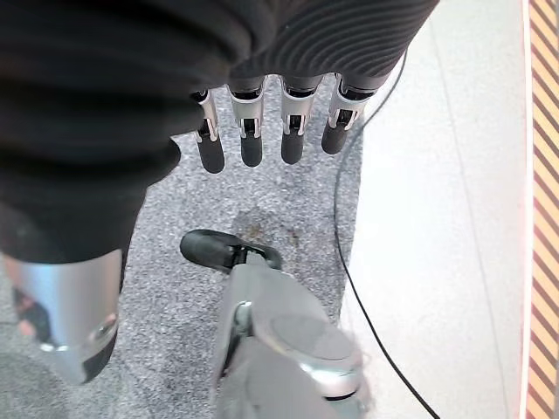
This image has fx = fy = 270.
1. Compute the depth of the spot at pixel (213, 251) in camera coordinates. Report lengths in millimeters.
526 mm.
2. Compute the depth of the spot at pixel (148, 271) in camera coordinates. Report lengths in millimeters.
540 mm.
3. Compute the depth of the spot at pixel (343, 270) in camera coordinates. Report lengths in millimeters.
604 mm.
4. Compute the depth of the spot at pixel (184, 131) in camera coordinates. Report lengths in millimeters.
68 mm.
